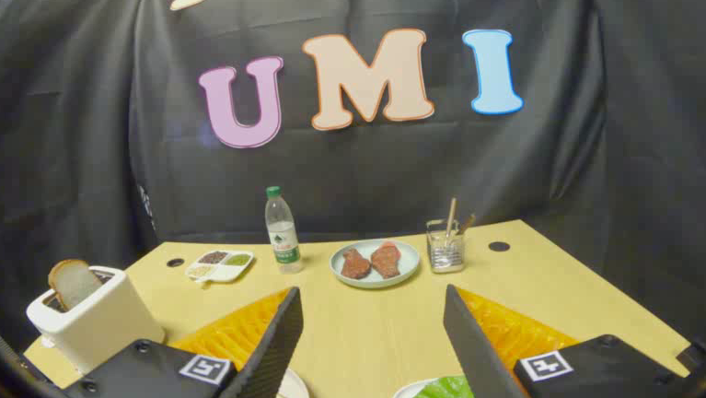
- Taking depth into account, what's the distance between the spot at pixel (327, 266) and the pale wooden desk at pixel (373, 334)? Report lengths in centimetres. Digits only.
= 28.7
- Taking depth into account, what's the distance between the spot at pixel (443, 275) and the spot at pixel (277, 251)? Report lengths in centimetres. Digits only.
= 38.6
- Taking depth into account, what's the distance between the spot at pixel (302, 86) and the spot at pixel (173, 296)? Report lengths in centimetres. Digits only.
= 76.2
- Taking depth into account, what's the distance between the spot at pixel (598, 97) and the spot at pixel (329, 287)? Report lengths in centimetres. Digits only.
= 107.6
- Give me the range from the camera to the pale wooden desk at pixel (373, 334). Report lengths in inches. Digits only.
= 18.7
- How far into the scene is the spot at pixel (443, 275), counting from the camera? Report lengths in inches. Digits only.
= 25.1
